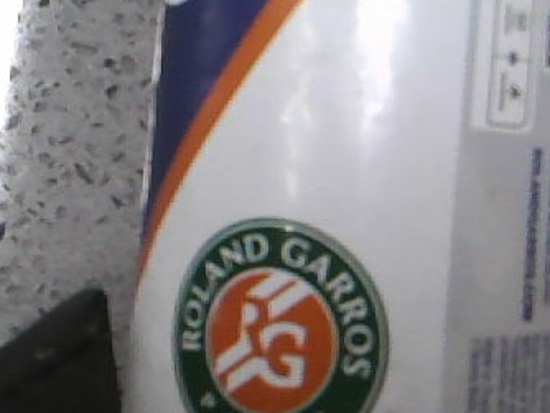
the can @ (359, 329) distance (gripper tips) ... 3.5 cm
